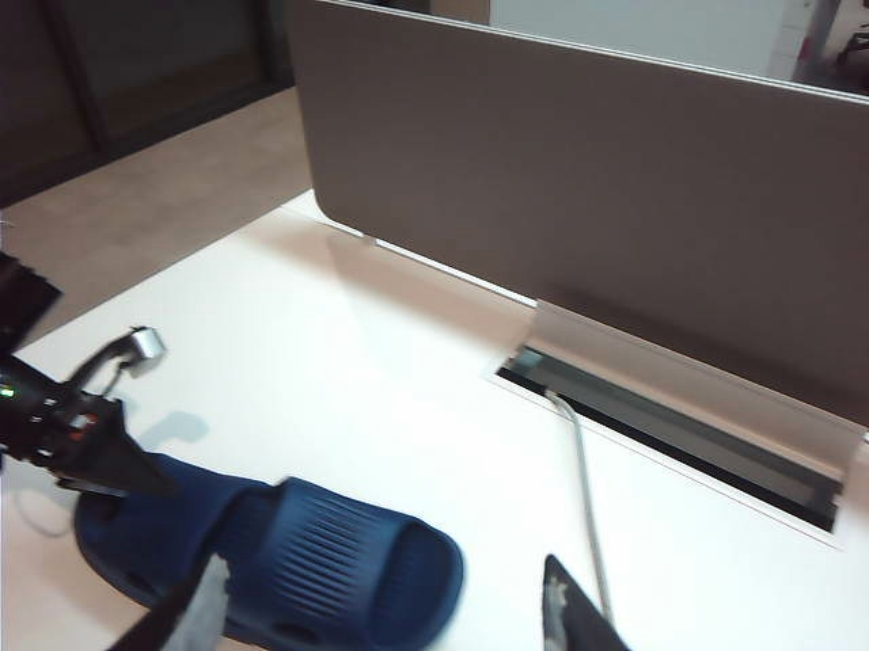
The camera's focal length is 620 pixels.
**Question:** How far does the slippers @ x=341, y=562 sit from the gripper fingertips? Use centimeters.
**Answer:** About 38.5 cm.

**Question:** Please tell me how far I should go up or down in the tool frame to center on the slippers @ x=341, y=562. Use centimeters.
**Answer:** Down 30.1 cm.

